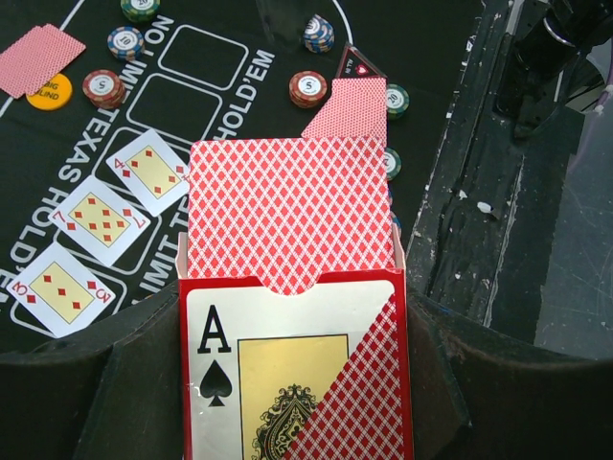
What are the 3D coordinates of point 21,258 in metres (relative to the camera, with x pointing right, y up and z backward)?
(-0.280, -0.025, -0.373)

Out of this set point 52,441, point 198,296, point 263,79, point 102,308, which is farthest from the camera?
point 263,79

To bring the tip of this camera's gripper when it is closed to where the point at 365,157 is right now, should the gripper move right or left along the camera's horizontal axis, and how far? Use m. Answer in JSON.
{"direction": "right", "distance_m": 0.023}

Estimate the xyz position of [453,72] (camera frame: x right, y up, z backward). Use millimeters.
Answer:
(199, 207, -481)

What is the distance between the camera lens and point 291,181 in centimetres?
11.8

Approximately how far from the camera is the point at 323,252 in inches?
4.38

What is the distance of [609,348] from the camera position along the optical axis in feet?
1.310

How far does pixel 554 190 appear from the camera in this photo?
44.6 cm

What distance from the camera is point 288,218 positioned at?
0.115 metres

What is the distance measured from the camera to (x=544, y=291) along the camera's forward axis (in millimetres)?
410

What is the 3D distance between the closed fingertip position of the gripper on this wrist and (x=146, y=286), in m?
0.275

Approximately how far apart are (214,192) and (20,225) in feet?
1.219

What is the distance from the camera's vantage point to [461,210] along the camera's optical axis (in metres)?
0.433

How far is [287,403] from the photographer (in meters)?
0.100

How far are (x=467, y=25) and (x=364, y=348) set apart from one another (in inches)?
22.46

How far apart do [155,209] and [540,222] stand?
0.435m

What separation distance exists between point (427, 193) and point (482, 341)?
378 mm

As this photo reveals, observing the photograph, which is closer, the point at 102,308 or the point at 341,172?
the point at 341,172

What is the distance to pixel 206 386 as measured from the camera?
0.046 m

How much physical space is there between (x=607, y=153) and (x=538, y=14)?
0.709 ft

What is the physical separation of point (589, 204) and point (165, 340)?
524 millimetres

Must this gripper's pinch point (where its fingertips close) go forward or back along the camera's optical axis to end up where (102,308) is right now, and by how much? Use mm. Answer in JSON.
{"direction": "forward", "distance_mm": 217}

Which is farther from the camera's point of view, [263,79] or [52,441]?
[263,79]

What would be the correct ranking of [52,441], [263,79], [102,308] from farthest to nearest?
[263,79]
[102,308]
[52,441]

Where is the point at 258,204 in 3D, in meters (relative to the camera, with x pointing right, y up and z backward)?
(-0.013, 0.009, -0.116)

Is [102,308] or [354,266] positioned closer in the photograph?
[354,266]

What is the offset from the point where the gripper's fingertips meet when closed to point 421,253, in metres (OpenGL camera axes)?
(0.139, -0.005, -0.270)
